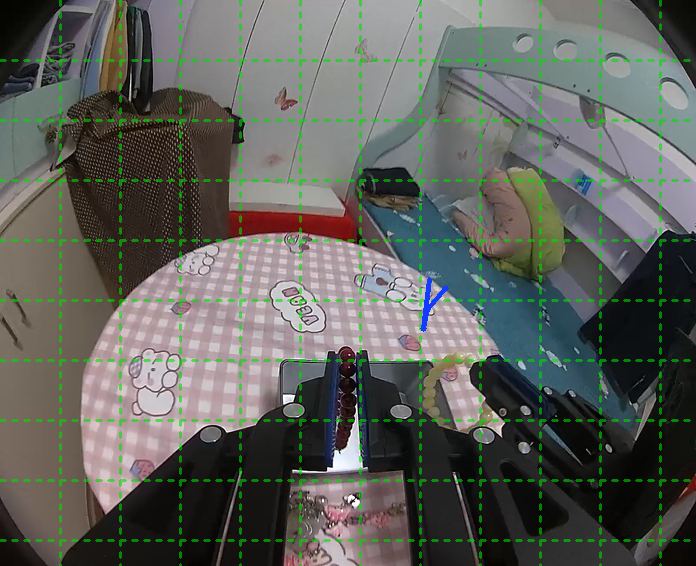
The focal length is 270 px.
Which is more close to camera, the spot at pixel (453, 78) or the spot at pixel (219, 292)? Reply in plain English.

The spot at pixel (219, 292), I think.

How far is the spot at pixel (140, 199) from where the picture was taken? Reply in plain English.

The spot at pixel (140, 199) sits about 58.3 centimeters away.

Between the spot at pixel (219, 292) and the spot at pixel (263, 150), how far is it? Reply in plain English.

The distance is about 127.8 centimeters.

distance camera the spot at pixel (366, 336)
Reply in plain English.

It's roughly 34.6 centimeters from the lens.

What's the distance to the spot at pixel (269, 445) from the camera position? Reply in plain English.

About 6.2 centimeters.

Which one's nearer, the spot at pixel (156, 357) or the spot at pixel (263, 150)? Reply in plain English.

the spot at pixel (156, 357)

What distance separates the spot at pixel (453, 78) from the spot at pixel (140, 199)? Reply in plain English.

The distance is about 173.0 centimeters.

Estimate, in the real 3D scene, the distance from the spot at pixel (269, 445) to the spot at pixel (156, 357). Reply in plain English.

That's roughly 25.8 centimeters.

